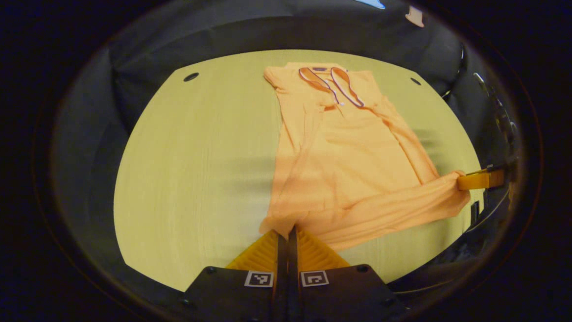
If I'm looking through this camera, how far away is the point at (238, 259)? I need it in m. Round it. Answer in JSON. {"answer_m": 0.09}
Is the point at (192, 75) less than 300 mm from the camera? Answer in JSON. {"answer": false}
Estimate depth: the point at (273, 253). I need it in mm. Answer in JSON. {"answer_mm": 97}
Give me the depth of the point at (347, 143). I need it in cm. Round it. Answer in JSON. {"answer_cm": 26}
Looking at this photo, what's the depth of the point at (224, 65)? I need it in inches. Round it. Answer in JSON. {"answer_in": 17}
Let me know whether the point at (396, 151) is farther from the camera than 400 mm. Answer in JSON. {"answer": false}
